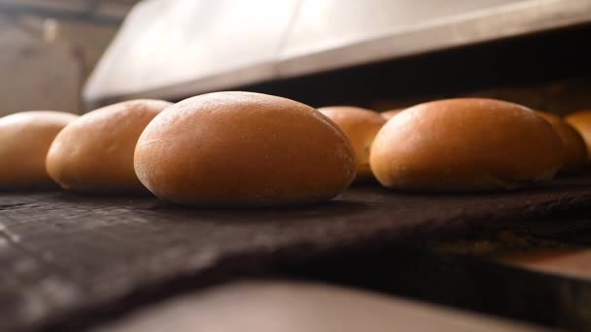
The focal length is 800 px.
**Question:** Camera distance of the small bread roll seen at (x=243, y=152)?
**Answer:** 46.6 cm

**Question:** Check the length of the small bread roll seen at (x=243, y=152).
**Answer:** 13.0 cm

